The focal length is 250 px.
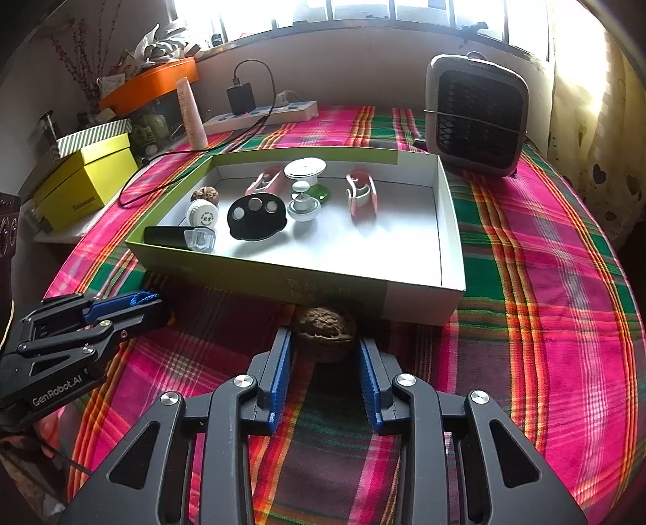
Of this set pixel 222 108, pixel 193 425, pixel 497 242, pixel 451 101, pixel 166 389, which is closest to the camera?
pixel 193 425

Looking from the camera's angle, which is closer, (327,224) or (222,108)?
(327,224)

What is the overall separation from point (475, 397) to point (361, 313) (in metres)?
0.078

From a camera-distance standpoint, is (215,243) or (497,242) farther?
(215,243)

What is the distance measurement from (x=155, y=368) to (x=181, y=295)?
59mm

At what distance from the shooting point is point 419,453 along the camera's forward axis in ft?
0.156

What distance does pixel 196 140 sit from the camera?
361 mm

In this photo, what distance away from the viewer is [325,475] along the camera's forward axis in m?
0.086

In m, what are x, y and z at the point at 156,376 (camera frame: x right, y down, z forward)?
(-0.106, 0.067, 0.124)

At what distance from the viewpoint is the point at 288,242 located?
183 millimetres

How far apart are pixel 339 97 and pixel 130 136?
1.695 ft

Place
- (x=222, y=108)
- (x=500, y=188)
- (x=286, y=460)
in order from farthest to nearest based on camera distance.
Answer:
(x=222, y=108), (x=500, y=188), (x=286, y=460)

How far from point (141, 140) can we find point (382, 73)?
607 mm

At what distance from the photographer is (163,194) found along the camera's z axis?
286 millimetres

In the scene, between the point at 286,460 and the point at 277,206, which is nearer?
the point at 286,460

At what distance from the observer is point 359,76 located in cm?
43.1

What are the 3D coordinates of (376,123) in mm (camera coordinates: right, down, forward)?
(92, -247, 356)

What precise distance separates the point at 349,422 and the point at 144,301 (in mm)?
143

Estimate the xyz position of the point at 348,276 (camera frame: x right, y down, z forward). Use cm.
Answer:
(1.2, 0.2, 11.2)

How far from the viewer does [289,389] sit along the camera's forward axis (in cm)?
11.7

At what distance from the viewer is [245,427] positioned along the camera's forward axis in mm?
66

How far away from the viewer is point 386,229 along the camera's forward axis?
18.1 centimetres

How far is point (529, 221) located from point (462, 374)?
0.579 ft
